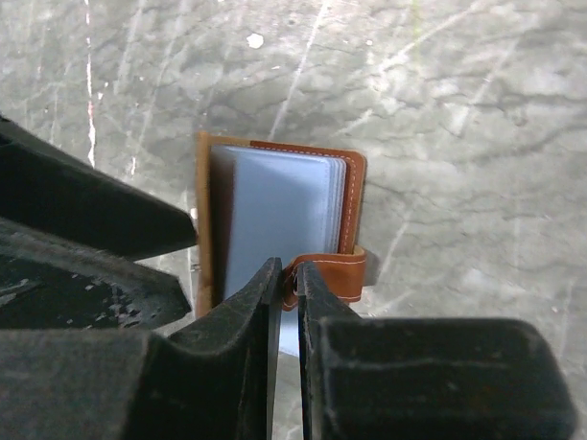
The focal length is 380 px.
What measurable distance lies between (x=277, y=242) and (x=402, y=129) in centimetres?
7.5

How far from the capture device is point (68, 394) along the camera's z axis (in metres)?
0.031

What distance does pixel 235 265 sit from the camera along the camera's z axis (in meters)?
0.188

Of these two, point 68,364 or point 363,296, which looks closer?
point 68,364

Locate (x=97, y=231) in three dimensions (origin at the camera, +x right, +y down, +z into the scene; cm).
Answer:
(-7.5, 0.4, 14.5)

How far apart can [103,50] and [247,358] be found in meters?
0.226

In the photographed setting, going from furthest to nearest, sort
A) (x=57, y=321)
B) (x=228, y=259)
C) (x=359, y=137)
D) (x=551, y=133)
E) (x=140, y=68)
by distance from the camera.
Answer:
(x=140, y=68)
(x=228, y=259)
(x=359, y=137)
(x=551, y=133)
(x=57, y=321)

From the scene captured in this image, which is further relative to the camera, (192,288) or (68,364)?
(192,288)

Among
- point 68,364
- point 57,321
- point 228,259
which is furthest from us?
point 228,259

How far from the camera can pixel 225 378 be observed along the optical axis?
49 millimetres

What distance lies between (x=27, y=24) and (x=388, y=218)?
262 mm

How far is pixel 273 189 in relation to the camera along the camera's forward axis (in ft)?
0.575

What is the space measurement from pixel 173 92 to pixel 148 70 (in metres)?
0.021

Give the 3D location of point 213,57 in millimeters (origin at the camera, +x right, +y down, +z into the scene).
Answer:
(-40, -82, 190)

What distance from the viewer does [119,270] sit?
10.1cm

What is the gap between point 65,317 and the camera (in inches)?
3.98

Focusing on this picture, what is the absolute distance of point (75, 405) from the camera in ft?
0.100

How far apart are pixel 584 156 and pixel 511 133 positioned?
2.5cm

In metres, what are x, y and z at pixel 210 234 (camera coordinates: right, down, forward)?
(-0.041, 0.007, 0.188)

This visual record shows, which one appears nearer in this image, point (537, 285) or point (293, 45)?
point (537, 285)

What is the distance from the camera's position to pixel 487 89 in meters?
0.139

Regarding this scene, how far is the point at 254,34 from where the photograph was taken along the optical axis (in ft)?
0.583

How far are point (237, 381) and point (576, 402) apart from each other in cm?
15.5
